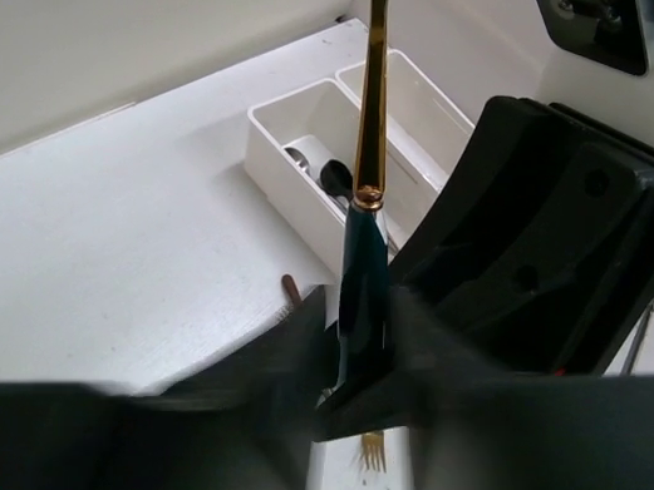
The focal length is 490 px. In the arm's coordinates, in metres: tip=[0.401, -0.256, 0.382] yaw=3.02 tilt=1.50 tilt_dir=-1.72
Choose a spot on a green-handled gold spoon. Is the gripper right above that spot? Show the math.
Green-handled gold spoon: at (367, 349)
Going straight down, the gripper lands at: (358, 295)
Gap right in the image ≈ 0.004 m
Gap up in the image ≈ -0.015 m
Image right, in the arm's axes = (cos(yaw), sin(yaw)) = (cos(3.02), sin(3.02)) = (-0.993, 0.121)
Image up, in the arm's axes = (-sin(yaw), cos(yaw)) = (-0.121, -0.993)
Move = gap right * image right + gap up * image up = 0.004 * (-0.993, 0.121) + (-0.015) * (-0.121, -0.993) = (-0.002, 0.015) m
Goal = tip + move = (0.401, -0.256) + (-0.002, 0.015) = (0.399, -0.241) m
Length of the move = sqrt((-0.002)^2 + 0.015^2) = 0.015 m
Lined up (within 0.02 m)? 0.015 < 0.02, so yes
